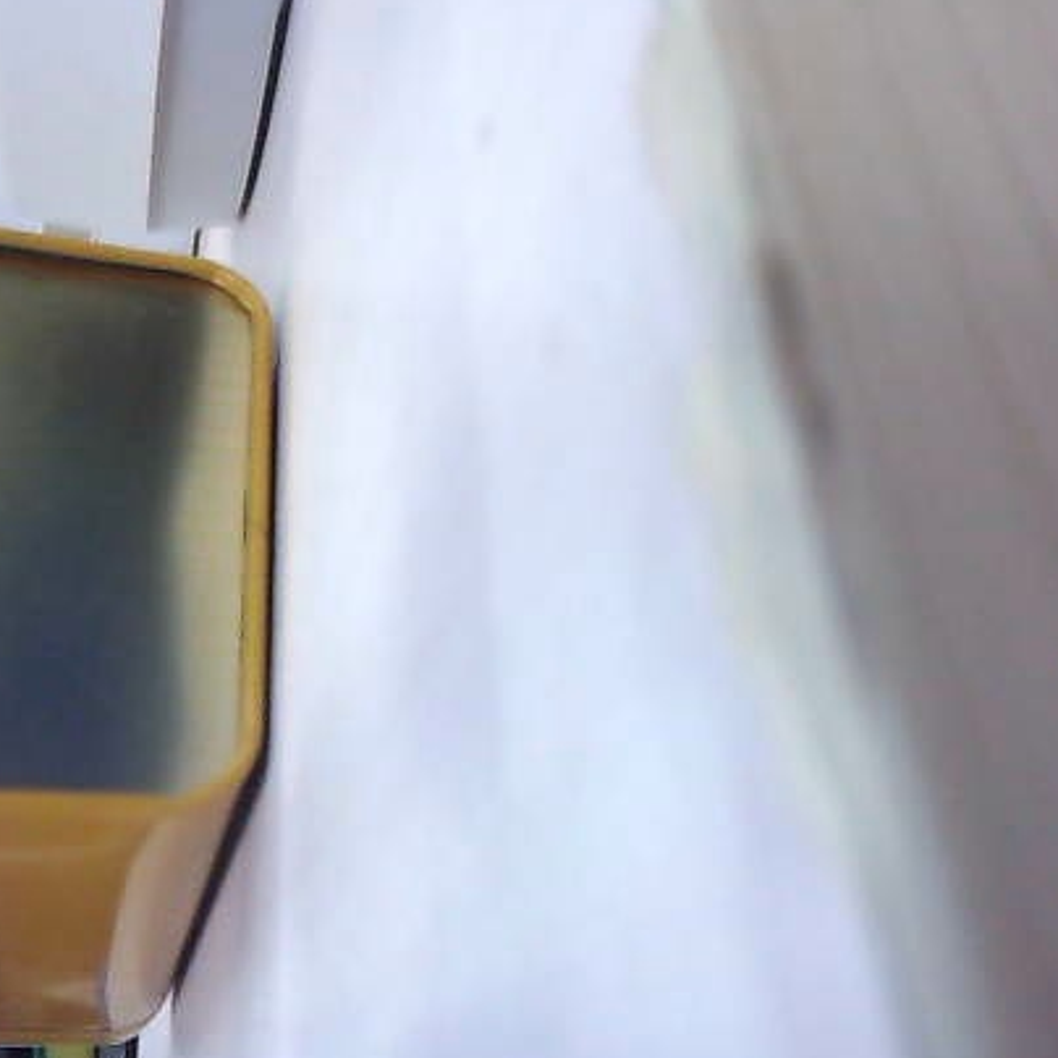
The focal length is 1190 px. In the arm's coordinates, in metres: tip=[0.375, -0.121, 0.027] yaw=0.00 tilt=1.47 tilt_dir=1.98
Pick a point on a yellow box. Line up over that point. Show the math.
Yellow box: pixel (3, 640)
Spot straight below the gripper: (333, 991)
Error right in the image ≈ -0.027 m
Error up in the image ≈ 0.040 m
Image right, in the arm's axes = (cos(yaw), sin(yaw)) = (cos(0.00), sin(0.00)) = (1.000, 0.000)
Image up, in the arm's axes = (-sin(yaw), cos(yaw)) = (0.000, 1.000)
Move = error right × image right + error up × image up = -0.027 × (1.000, 0.000) + 0.040 × (0.000, 1.000) = (-0.027, 0.040) m
Goal = tip + move = (0.375, -0.121) + (-0.027, 0.040) = (0.348, -0.081) m
Length of the move = √((-0.027)² + 0.040²) = 0.048 m
Already lined up (within 0.02 m)? 0.048 ≥ 0.02, so no
